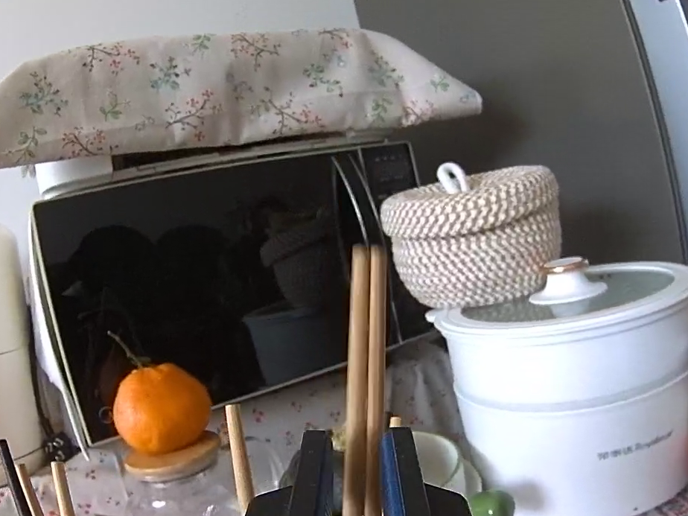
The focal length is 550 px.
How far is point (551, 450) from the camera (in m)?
0.380
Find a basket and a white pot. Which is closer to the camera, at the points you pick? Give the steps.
Basket: pixel (475, 240), depth ≈ 45.0 cm
White pot: pixel (604, 333), depth ≈ 34.6 cm
Depths: 34.6 < 45.0
Closer: white pot
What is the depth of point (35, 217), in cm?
45.6
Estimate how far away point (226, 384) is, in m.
0.568
